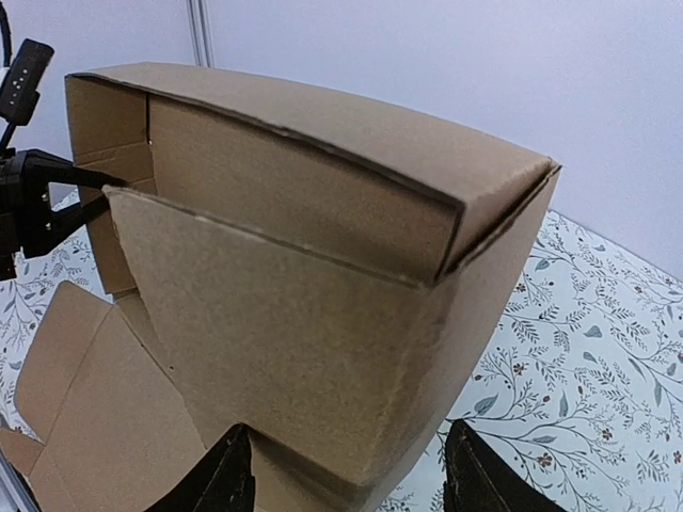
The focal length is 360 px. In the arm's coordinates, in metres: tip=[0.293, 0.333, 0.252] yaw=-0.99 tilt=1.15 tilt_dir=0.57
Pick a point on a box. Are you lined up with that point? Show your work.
Box: at (264, 272)
Where the gripper would land if lowered vertically: (343, 492)
Error right in the picture ≈ -0.015 m
Error up in the picture ≈ 0.018 m
Picture right, in the arm's axes = (cos(yaw), sin(yaw)) = (cos(-0.99), sin(-0.99)) = (0.549, -0.836)
Picture up, in the arm's axes = (-sin(yaw), cos(yaw)) = (0.836, 0.549)
Move = error right × picture right + error up × picture up = -0.015 × (0.549, -0.836) + 0.018 × (0.836, 0.549) = (0.007, 0.022) m
Goal = tip + move = (0.293, 0.333) + (0.007, 0.022) = (0.300, 0.355) m
Length of the move = √(0.007² + 0.022²) = 0.023 m
Lined up (within 0.02 m)? 0.023 ≥ 0.02, so no
